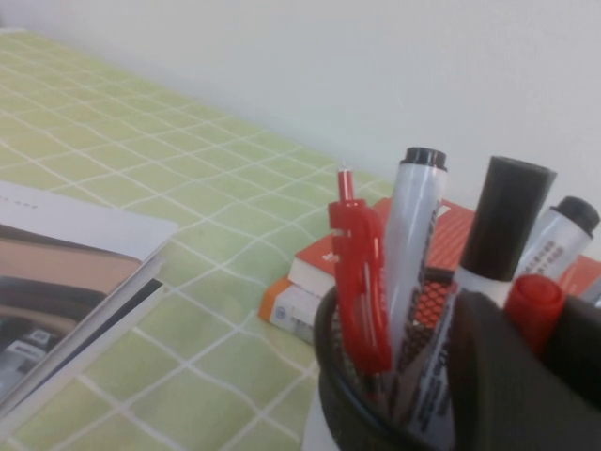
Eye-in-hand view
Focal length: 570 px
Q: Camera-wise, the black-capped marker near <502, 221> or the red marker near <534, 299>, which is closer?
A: The red marker.
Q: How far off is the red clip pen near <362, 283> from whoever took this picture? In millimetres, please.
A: 159 millimetres.
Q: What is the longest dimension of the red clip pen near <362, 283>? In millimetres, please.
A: 51 millimetres.
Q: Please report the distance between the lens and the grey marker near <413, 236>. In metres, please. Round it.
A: 0.17 metres.
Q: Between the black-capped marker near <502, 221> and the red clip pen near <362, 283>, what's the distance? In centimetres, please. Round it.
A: 4 centimetres.
